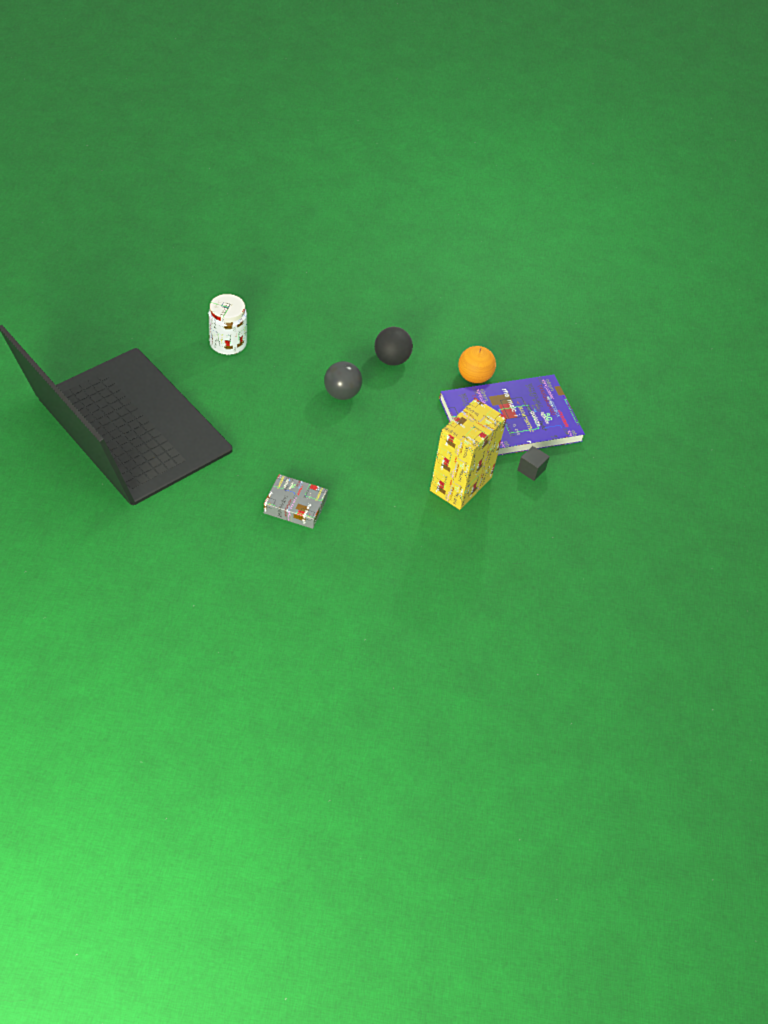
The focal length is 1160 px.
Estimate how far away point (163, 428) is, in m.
2.080
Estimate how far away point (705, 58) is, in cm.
305.5
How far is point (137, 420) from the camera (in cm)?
208.6
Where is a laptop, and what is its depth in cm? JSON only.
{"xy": [128, 421], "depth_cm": 208.1}
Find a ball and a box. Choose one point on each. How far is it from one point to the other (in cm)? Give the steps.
Ball: at (393, 346), depth ≈ 219.1 cm
Box: at (295, 501), depth ≈ 198.5 cm
Gap across the image ≈ 33.9 cm
Depth gap = 219.1 − 198.5 = 20.6 cm
Total distance = √(gap across the image² + depth gap²) = √(33.9² + 20.6²) = 39.7 cm
